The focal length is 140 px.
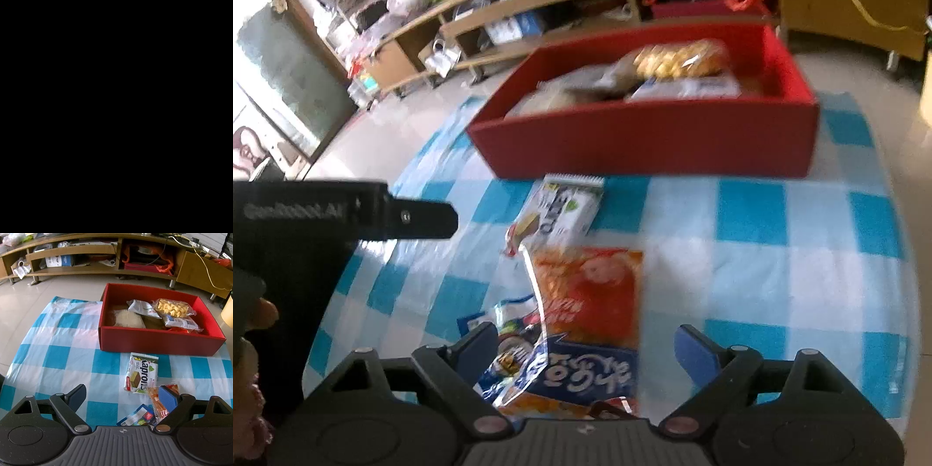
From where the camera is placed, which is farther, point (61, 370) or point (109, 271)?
point (109, 271)

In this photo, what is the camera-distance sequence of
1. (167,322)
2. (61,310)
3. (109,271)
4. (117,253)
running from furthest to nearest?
(109,271)
(117,253)
(61,310)
(167,322)

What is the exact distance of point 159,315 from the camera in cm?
32.3

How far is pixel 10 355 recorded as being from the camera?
1.941ft

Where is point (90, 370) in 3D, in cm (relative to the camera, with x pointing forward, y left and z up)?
(26.9, 5.0, -4.0)

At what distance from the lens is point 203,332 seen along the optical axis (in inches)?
13.13

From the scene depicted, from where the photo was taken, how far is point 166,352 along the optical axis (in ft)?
0.959

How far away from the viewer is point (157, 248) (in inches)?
27.48

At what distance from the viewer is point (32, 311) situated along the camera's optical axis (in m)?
0.772

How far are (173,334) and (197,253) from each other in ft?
2.460

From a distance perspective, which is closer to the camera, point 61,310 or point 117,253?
point 61,310

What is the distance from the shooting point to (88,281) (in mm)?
941

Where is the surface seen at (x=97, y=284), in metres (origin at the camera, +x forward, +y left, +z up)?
(0.917, 0.139, 0.467)

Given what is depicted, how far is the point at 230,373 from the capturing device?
0.906 feet

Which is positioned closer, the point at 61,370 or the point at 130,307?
the point at 61,370

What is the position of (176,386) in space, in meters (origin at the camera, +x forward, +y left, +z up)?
(0.250, -0.118, -0.073)

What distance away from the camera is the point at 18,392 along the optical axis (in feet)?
0.754

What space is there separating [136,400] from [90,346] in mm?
150

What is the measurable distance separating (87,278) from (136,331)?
0.925 meters

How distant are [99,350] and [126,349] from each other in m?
0.058

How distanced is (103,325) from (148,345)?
99 millimetres

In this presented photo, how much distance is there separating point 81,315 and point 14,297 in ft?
3.300

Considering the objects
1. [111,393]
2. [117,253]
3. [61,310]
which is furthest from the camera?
[117,253]
